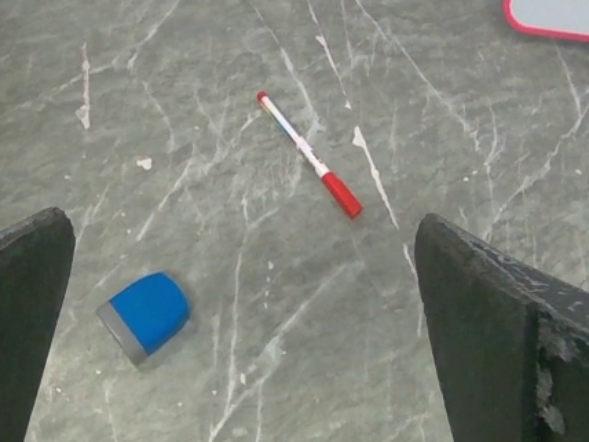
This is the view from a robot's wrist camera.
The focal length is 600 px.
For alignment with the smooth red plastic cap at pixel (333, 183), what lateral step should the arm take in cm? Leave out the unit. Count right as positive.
+5.8

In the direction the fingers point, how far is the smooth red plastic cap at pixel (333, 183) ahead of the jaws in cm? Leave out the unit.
19.4

